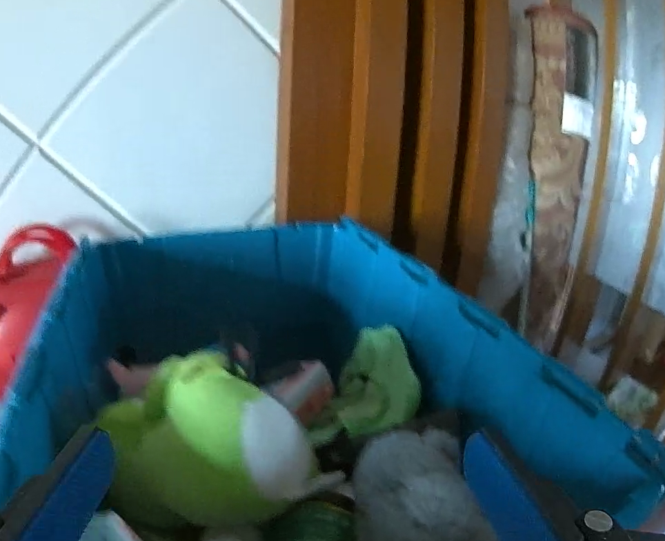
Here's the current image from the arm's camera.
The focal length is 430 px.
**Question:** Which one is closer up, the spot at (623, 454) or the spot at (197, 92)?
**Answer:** spot at (623, 454)

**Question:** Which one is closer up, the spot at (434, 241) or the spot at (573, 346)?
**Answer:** spot at (434, 241)

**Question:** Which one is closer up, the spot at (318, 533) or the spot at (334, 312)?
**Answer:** spot at (318, 533)

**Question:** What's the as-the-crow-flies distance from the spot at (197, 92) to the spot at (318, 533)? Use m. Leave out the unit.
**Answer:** 0.707

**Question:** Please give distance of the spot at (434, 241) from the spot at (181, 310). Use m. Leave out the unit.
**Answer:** 0.530

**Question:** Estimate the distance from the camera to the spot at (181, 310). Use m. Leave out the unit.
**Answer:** 0.603

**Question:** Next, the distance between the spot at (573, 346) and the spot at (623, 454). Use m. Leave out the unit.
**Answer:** 1.183

